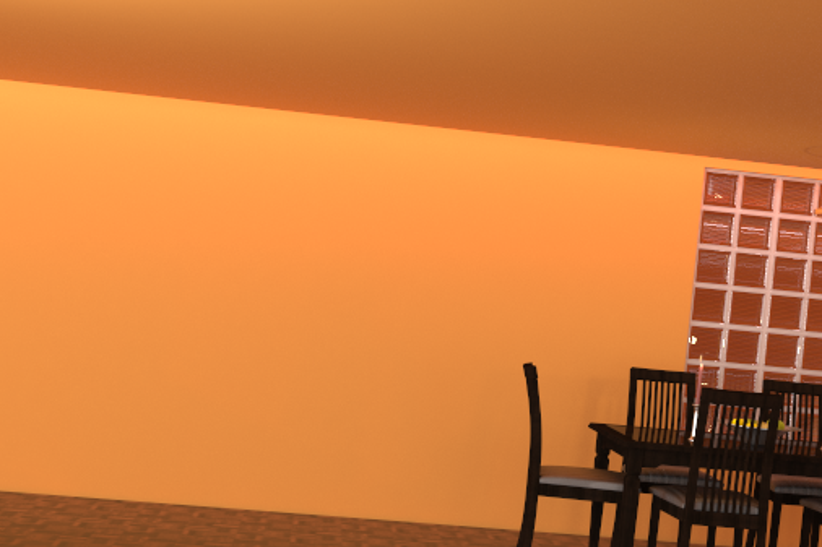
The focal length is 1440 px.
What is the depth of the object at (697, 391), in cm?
537.7
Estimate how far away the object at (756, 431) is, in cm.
549.4
